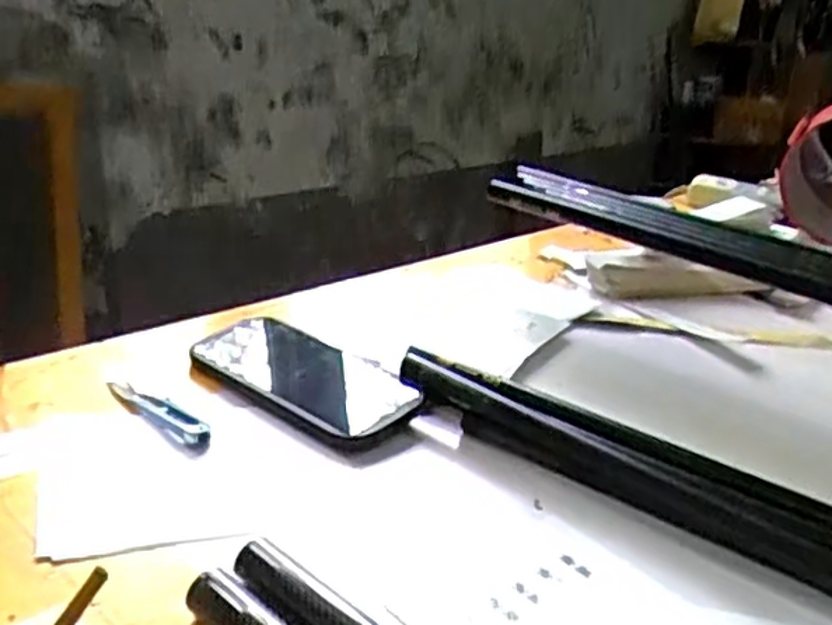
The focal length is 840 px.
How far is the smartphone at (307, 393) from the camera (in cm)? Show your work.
Edge pixels: (219, 330), (400, 431)
Actual span across the line of sight: about 14.2 cm
Span in the image = sqrt((400 - 219)^2 + (431 - 330)^2) = 207 px
Depth = focal length * actual span / span in the image = 840 * 14.2 / 207 = 57.6 cm
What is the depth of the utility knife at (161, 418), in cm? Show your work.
Edge pixels: (108, 382), (209, 444)
Actual span across the line of sight: about 7.4 cm
Span in the image = sqrt((209 - 108)^2 + (444 - 382)^2) = 119 px
Depth = focal length * actual span / span in the image = 840 * 7.4 / 119 = 52.2 cm
